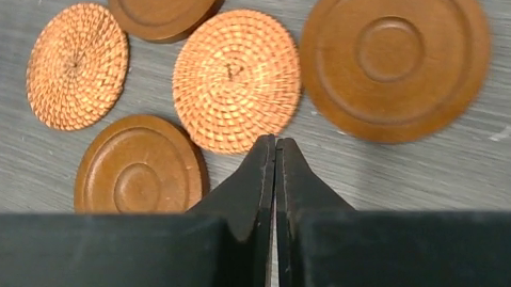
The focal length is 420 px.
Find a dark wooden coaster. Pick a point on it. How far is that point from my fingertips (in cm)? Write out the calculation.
Where the fingertips would meet: at (275, 145), depth ≈ 14.9 cm
Dark wooden coaster: at (397, 37), depth ≈ 24.8 cm
Forward = object depth − fingertip depth = 24.8 − 14.9 = 9.9 cm
Right of the fingertips ≈ 7.1 cm
Down from the fingertips ≈ -5.2 cm
Straight-line distance = √(forward² + right² + down²) = √(9.9² + 7.1² + (-5.2)²) = 13.2 cm
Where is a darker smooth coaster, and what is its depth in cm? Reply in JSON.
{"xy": [143, 168], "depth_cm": 29.5}
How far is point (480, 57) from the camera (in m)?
0.23
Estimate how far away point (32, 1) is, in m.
0.38
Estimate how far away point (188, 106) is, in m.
0.29
